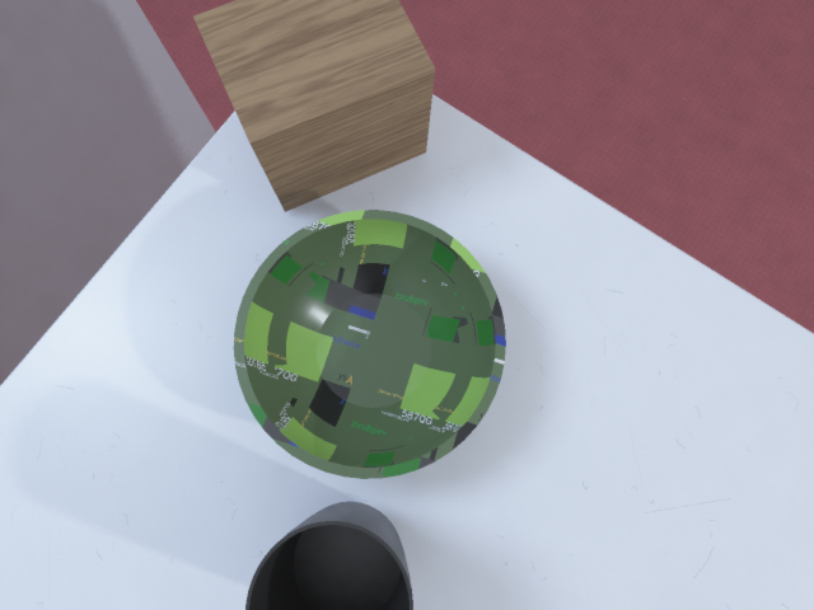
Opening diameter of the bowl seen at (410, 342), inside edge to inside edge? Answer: 118 millimeters
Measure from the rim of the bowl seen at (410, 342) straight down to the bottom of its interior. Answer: 41 millimeters
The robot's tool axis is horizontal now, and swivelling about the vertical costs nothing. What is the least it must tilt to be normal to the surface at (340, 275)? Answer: 47°
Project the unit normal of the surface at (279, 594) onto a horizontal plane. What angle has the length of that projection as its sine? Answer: 88°
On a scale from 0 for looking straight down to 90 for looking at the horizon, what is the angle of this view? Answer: 12°
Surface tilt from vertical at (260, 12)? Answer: 90°
